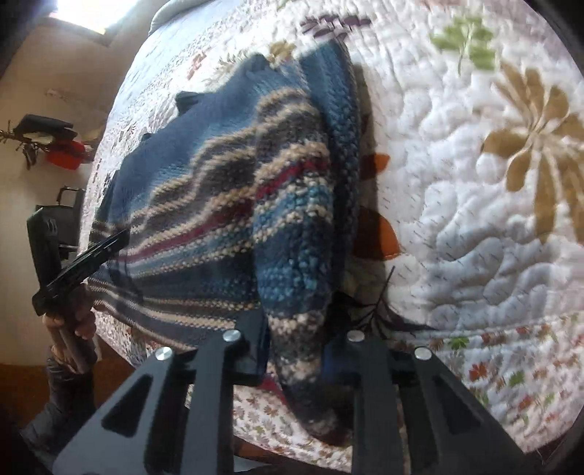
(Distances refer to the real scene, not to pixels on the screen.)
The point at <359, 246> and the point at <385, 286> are 2.8 cm apart.
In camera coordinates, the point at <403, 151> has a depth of 12.1 cm.
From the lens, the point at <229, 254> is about 13.7 cm away.
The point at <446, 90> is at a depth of 10.3 cm.
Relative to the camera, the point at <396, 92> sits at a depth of 12.3 cm.
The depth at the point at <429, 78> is 11.0 cm.
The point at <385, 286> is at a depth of 11.9 cm.
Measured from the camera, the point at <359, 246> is 12.9 cm away.
